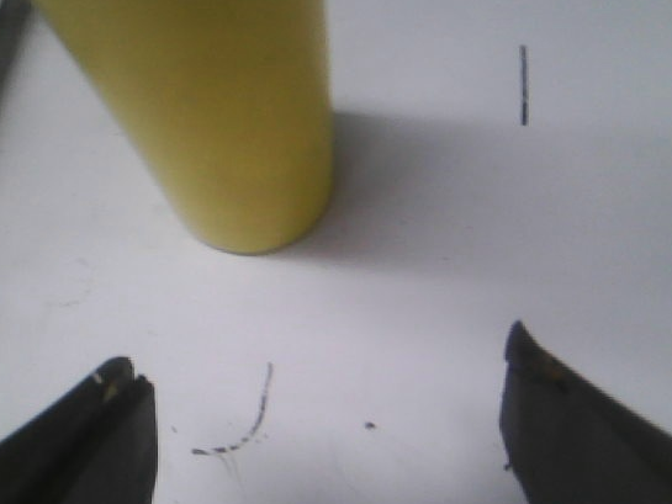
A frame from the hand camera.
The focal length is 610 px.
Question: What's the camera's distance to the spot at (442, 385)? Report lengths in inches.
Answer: It's roughly 7.9 inches from the lens.

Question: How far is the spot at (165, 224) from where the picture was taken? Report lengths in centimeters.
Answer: Roughly 22.1 centimeters from the viewpoint.

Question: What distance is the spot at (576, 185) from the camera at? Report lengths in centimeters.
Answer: About 22.9 centimeters.

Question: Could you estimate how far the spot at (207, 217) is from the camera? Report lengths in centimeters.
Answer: 19.0 centimeters from the camera.

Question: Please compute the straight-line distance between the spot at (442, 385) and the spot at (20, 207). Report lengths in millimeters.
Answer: ~165 millimeters

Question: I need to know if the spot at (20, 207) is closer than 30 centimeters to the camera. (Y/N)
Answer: Y

